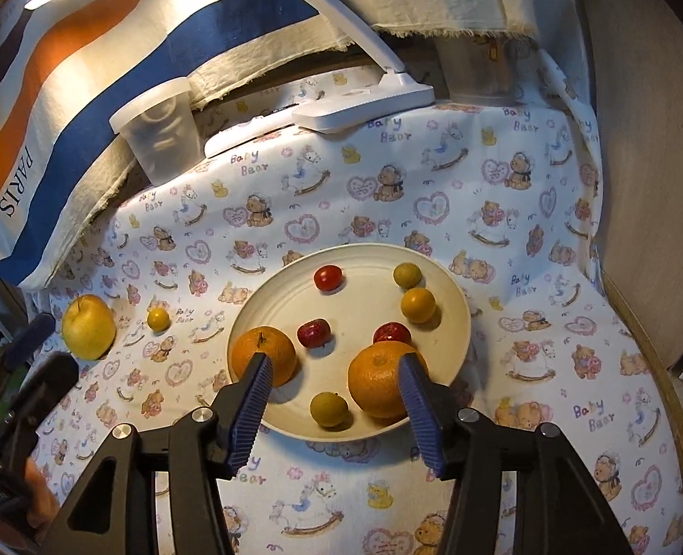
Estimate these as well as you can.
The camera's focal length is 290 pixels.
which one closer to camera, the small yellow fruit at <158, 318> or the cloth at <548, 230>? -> I'd say the cloth.
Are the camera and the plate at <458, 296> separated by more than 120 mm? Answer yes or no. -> Yes
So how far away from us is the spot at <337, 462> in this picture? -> 157 mm, roughly.
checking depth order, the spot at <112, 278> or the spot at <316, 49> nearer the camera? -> The spot at <316, 49> is in front.
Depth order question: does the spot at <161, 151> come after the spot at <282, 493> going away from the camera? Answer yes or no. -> Yes
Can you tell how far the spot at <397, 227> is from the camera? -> 282 mm from the camera.
